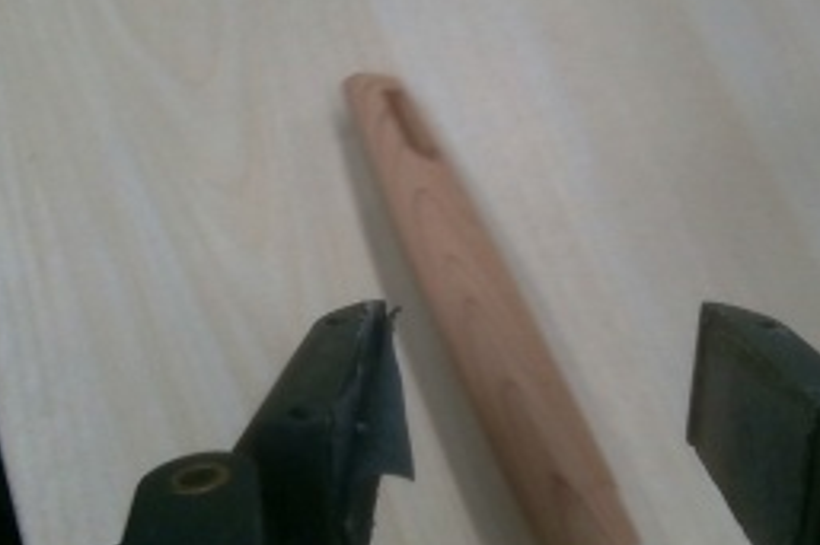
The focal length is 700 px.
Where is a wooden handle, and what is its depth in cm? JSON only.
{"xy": [550, 457], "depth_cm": 14.0}
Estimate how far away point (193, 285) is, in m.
0.157
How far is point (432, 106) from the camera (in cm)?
17.5
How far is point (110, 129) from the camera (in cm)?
16.4
